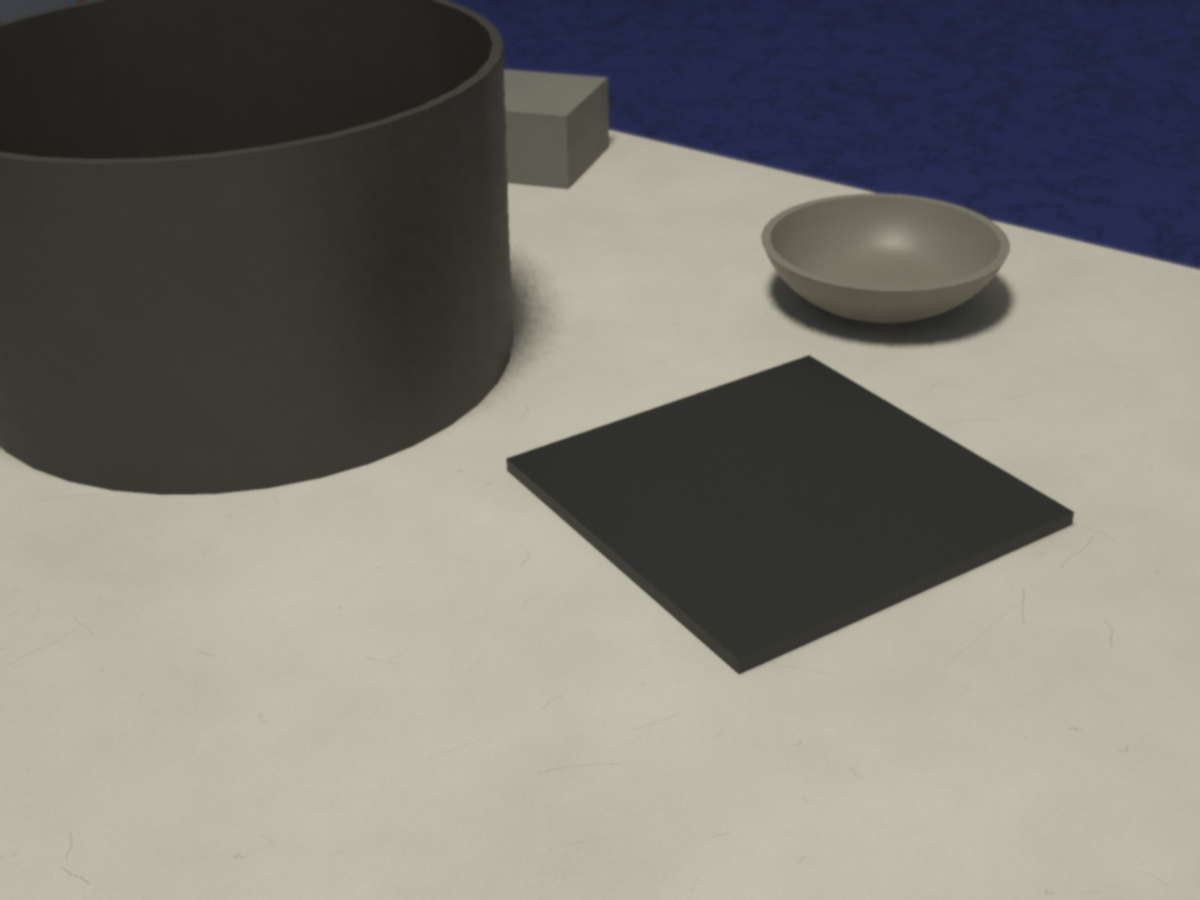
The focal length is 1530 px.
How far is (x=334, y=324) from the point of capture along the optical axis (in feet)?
1.309

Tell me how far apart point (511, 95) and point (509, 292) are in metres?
0.164

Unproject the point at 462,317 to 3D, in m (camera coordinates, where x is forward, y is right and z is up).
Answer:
(0.432, -0.039, 0.037)

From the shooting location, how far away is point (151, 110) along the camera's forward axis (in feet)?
1.692

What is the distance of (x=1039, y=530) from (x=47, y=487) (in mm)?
264

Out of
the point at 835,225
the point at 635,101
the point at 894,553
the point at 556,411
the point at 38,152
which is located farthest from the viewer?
the point at 635,101

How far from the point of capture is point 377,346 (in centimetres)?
41.0

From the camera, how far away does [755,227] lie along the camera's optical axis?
22.11 inches

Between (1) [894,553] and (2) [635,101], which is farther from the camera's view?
(2) [635,101]

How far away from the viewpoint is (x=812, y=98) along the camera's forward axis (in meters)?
3.344

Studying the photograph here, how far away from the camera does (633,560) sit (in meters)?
0.375

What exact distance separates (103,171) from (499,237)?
12.2 centimetres

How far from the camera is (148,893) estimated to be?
292mm

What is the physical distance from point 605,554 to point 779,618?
0.168 ft

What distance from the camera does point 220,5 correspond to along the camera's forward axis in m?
0.508

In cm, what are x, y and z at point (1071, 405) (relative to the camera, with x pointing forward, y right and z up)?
(44.3, 13.6, 1.3)

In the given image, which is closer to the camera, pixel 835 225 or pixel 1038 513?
pixel 1038 513
